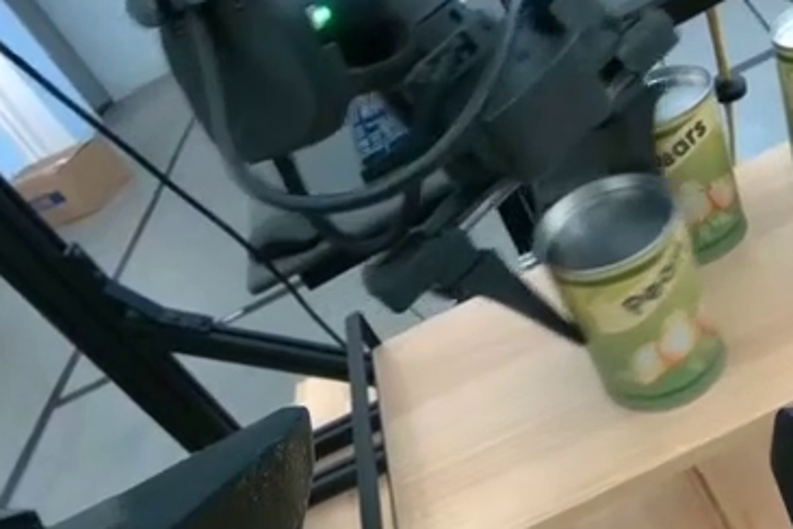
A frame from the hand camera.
The fingertips would come level with the green-labelled can after a forward move of 20cm.
Compared with the jaws, the green-labelled can is off to the right.
